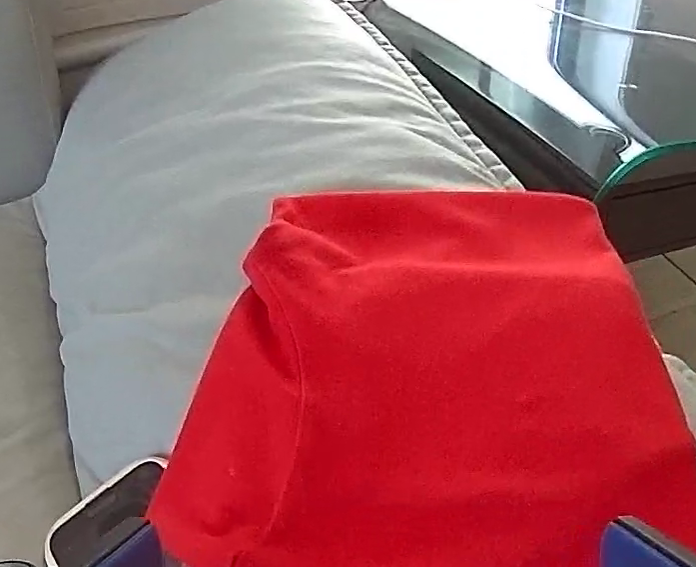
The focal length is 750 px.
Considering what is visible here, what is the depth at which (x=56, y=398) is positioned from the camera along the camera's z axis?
16.71 inches

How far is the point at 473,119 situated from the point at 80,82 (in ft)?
1.26

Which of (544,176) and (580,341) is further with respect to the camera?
(544,176)

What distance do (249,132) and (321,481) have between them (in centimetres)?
27.9

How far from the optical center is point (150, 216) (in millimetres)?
453

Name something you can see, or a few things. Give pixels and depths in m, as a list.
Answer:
- folded red shirt (430, 426): 0.283 m
- grey cushion (231, 116): 0.502 m

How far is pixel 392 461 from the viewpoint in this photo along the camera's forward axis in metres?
0.27

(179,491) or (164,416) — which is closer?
(179,491)

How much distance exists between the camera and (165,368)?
14.41 inches

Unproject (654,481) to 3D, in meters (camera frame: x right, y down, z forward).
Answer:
(0.120, 0.077, 0.266)

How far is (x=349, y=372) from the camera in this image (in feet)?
0.97

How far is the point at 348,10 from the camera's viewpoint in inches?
27.25

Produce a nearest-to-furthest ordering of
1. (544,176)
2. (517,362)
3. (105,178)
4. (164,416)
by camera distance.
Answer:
(517,362), (164,416), (105,178), (544,176)

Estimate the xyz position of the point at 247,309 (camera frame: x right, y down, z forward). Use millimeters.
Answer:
(-45, 11, 331)

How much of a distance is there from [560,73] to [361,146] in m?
0.35

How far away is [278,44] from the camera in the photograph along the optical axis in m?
0.57

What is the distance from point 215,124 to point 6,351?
208 mm

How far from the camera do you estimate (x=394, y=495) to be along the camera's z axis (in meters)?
0.27
